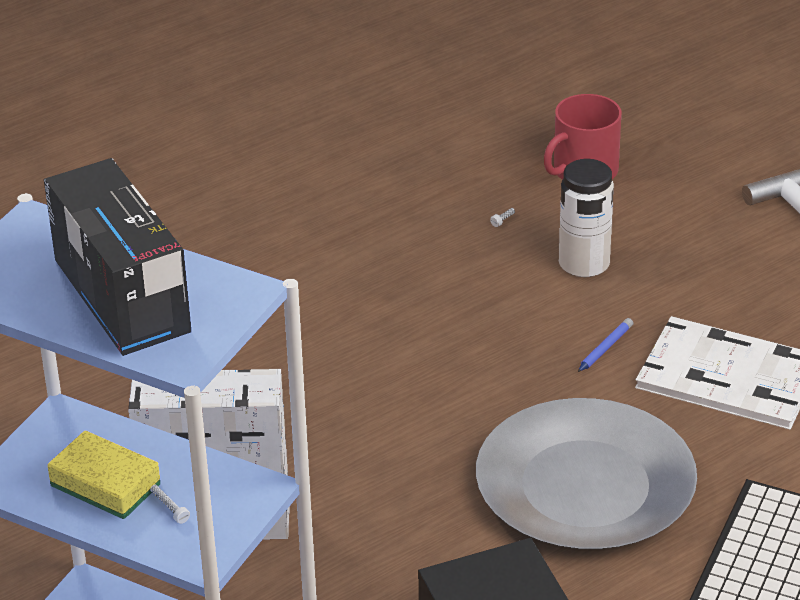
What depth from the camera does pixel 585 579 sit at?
2402 mm

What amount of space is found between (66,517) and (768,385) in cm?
89.7

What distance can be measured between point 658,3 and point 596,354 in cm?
82.4

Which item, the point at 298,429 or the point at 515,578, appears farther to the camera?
the point at 515,578

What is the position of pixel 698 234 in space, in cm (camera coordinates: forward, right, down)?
(287.4, 37.9, -8.3)

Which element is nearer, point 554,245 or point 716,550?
point 716,550

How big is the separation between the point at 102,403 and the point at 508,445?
480 mm

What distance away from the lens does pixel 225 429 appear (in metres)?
2.36

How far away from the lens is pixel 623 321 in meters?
2.73

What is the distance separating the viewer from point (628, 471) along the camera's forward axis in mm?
2526

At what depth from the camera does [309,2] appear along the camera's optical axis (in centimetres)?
333.6

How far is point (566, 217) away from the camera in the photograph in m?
2.76

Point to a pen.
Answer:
(606,344)

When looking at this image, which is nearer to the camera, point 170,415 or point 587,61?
point 170,415

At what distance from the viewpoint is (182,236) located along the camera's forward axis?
113.82 inches

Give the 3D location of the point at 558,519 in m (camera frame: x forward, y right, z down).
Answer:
(2.469, 0.173, 0.240)

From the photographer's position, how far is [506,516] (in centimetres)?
245.0

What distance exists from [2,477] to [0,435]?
0.43m

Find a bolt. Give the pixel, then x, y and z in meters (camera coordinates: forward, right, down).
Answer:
(178,511), at (2.112, -0.207, 0.198)
